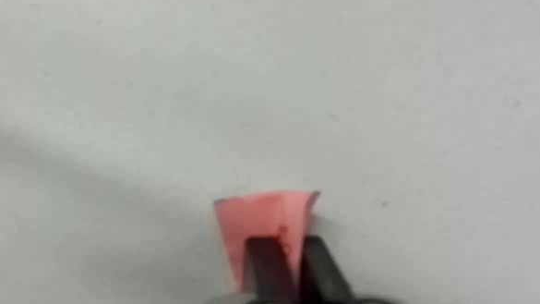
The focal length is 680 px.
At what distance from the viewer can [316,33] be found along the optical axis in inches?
6.81

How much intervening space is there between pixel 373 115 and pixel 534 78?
38 mm

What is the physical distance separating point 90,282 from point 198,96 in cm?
5.9

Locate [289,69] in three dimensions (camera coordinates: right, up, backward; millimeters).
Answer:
(4, 20, -174)

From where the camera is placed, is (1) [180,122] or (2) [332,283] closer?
(2) [332,283]

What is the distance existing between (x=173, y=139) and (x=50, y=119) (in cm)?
3.3

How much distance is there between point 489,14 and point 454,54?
0.45 inches

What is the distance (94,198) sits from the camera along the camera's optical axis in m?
0.177

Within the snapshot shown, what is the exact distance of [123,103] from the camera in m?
0.173

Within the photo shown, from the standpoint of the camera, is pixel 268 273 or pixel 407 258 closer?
pixel 268 273

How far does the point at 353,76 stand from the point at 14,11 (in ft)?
0.283

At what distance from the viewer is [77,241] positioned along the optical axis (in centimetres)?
17.9

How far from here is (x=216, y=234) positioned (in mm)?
180

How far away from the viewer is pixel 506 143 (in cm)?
18.0

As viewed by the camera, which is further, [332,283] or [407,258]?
[407,258]

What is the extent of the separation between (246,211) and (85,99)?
5.1 cm

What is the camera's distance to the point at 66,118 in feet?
0.569

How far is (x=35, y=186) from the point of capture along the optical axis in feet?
0.577

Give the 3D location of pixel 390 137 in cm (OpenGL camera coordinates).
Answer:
(2.9, 0.3, -17.8)

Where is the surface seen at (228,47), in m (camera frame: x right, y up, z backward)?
(-0.011, 0.026, -0.172)

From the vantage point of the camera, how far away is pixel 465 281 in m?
0.186
